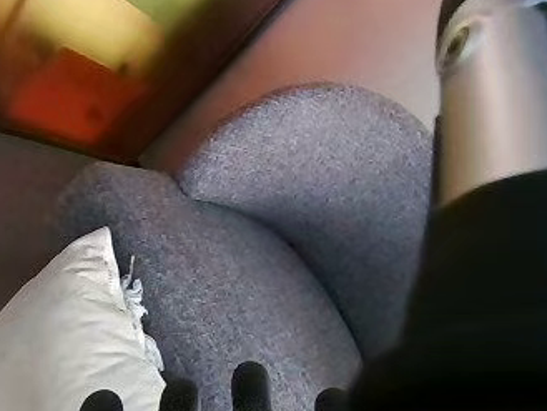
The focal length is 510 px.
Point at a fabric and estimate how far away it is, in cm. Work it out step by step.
Pixel: (326, 162)
Edge pixels: (295, 247), (413, 116)
Span in pixels = √((413 − 295)² + (247 − 116)²) = 176 px
Actual span ≈ 37.7 cm
Depth = focal length × actual span / span in pixels = 510 × 37.7 / 176 = 109.2 cm
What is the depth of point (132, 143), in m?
1.65
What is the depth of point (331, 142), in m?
1.03
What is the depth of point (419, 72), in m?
1.26
